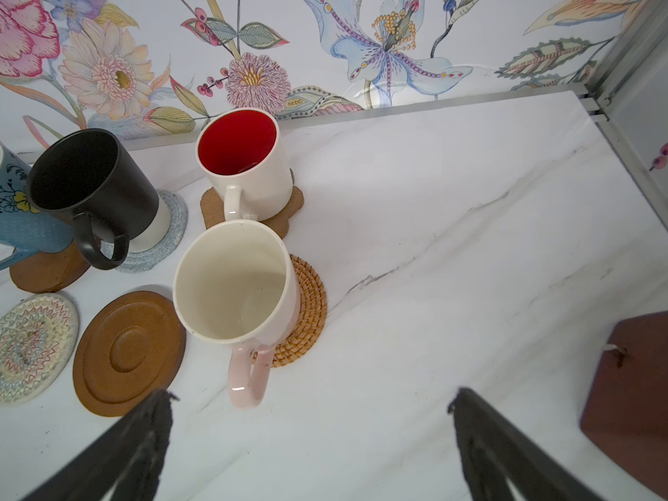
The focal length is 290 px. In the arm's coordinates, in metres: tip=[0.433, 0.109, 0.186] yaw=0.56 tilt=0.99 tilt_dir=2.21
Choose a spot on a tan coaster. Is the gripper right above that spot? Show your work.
Tan coaster: pixel (45, 272)
Spot straight below the gripper: (335, 415)
Offset right in the picture: about -0.329 m
Offset up in the picture: about 0.132 m
Picture right, in the arm's axes = (cos(yaw), sin(yaw)) = (cos(0.56), sin(0.56)) = (0.847, 0.531)
Picture up, in the arm's axes = (-sin(yaw), cos(yaw)) = (-0.531, 0.847)
Move = offset right * picture right + offset up * picture up = -0.329 * (0.847, 0.531) + 0.132 * (-0.531, 0.847) = (-0.349, -0.063) m
Target = tip + move = (0.433, 0.109) + (-0.349, -0.063) = (0.084, 0.046) m
Length of the move = sqrt((-0.349)^2 + (-0.063)^2) = 0.355 m
Lined up (within 0.02 m)? 0.355 >= 0.02, so no
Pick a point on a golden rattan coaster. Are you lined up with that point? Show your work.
Golden rattan coaster: pixel (306, 332)
Spot straight below the gripper: (335, 415)
Offset right in the picture: about -0.024 m
Offset up in the picture: about 0.063 m
Picture right, in the arm's axes = (cos(yaw), sin(yaw)) = (cos(0.56), sin(0.56)) = (0.847, 0.531)
Picture up, in the arm's axes = (-sin(yaw), cos(yaw)) = (-0.531, 0.847)
Move = offset right * picture right + offset up * picture up = -0.024 * (0.847, 0.531) + 0.063 * (-0.531, 0.847) = (-0.054, 0.041) m
Target = tip + move = (0.433, 0.109) + (-0.054, 0.041) = (0.379, 0.150) m
Length of the move = sqrt((-0.054)^2 + 0.041^2) = 0.068 m
Lined up (within 0.02 m)? 0.068 >= 0.02, so no
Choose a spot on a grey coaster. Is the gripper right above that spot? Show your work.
Grey coaster: pixel (139, 261)
Spot straight below the gripper: (335, 415)
Offset right in the picture: about -0.218 m
Offset up in the picture: about 0.141 m
Picture right, in the arm's axes = (cos(yaw), sin(yaw)) = (cos(0.56), sin(0.56)) = (0.847, 0.531)
Picture up, in the arm's axes = (-sin(yaw), cos(yaw)) = (-0.531, 0.847)
Move = offset right * picture right + offset up * picture up = -0.218 * (0.847, 0.531) + 0.141 * (-0.531, 0.847) = (-0.260, 0.004) m
Target = tip + move = (0.433, 0.109) + (-0.260, 0.004) = (0.173, 0.113) m
Length of the move = sqrt((-0.260)^2 + 0.004^2) = 0.260 m
Lined up (within 0.02 m)? 0.260 >= 0.02, so no
